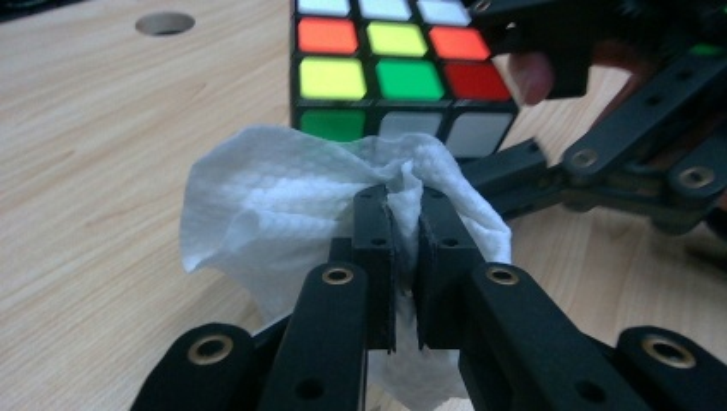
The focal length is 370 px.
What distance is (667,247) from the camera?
0.209 m

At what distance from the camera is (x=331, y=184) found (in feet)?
0.332

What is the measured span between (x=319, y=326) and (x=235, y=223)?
0.063 meters

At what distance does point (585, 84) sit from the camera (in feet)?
0.494

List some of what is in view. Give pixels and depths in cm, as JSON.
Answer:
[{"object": "white wet wipe", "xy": [283, 197], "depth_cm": 10.4}]

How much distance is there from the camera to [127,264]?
0.572ft

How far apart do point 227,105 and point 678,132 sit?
0.248 metres

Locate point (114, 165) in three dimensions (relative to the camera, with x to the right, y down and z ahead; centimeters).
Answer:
(-14.5, -2.4, 21.5)

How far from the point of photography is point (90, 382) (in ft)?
0.462

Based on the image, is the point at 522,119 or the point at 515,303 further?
the point at 522,119

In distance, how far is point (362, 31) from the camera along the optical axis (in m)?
0.102

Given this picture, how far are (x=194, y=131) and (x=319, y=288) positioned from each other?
209mm

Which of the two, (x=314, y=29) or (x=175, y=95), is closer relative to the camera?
(x=314, y=29)

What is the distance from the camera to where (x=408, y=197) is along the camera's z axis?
94mm

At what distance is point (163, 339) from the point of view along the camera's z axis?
15.3cm

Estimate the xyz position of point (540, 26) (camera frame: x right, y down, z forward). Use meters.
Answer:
(0.063, -0.064, 0.131)

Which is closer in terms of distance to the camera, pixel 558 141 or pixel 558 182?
pixel 558 182

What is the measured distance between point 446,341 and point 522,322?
0.98 inches
